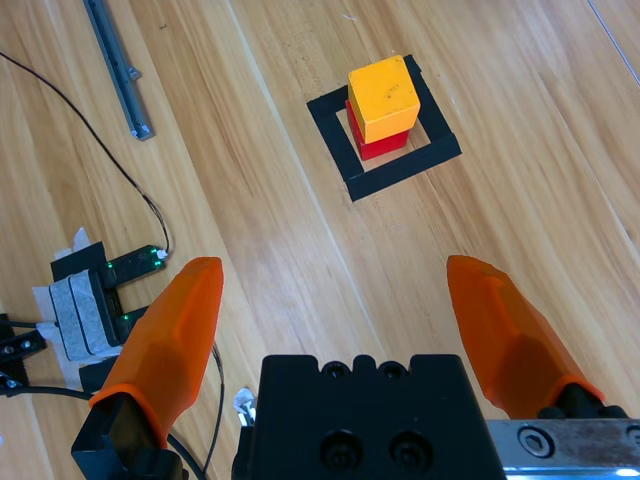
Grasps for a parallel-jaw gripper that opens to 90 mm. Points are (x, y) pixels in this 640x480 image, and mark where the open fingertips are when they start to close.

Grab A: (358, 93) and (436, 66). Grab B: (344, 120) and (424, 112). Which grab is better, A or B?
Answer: B

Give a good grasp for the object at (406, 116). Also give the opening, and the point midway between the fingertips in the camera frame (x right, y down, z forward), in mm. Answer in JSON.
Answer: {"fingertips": [[343, 122], [421, 95]], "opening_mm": 62, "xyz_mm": [47, -106, 297]}

